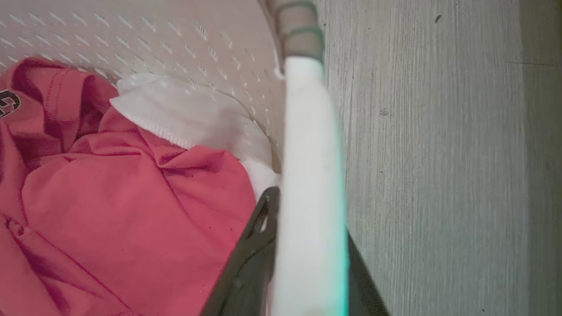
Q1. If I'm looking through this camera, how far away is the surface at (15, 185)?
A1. 6.6in

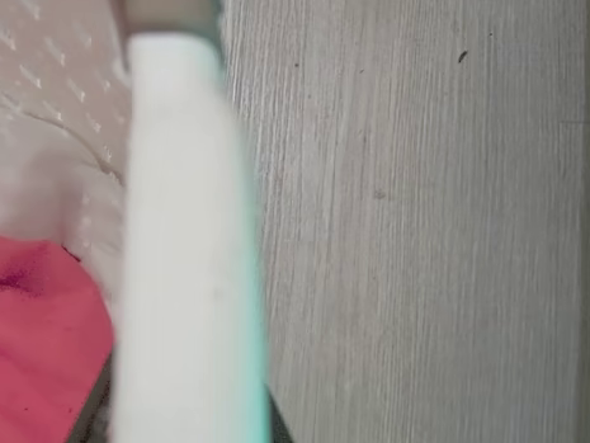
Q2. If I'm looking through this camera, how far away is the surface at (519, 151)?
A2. 15.6in

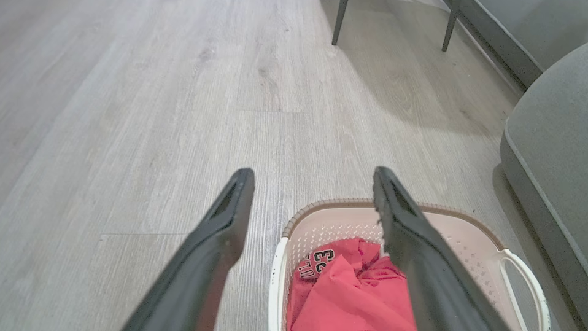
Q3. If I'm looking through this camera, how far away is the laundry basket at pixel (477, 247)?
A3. 15.9in

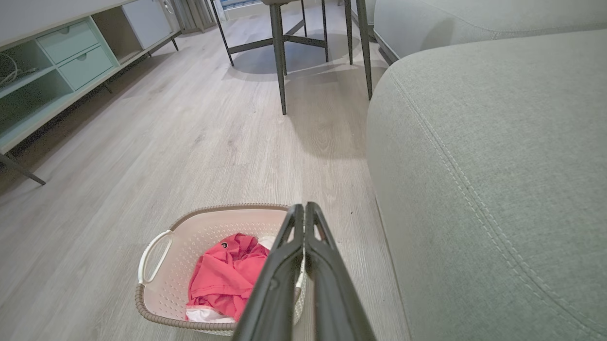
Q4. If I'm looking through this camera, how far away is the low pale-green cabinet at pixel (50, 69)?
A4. 47.1in

